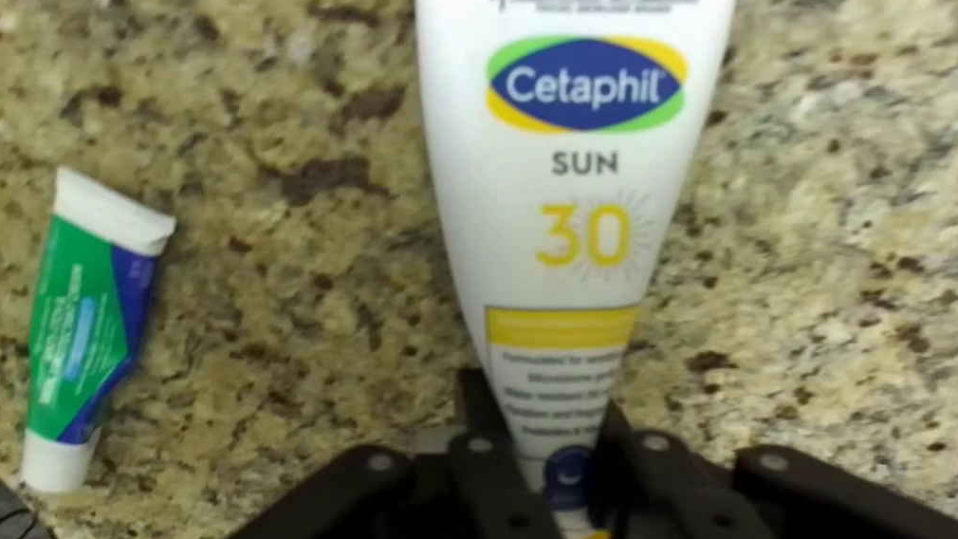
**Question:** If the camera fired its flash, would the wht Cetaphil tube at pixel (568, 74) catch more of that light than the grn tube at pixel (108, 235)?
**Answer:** yes

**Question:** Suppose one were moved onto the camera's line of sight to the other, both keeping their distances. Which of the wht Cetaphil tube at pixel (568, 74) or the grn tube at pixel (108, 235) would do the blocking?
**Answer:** the wht Cetaphil tube

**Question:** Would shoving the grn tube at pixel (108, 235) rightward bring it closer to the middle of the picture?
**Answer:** yes

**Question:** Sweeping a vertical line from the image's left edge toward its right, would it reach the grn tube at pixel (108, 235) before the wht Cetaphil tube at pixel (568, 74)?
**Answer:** yes

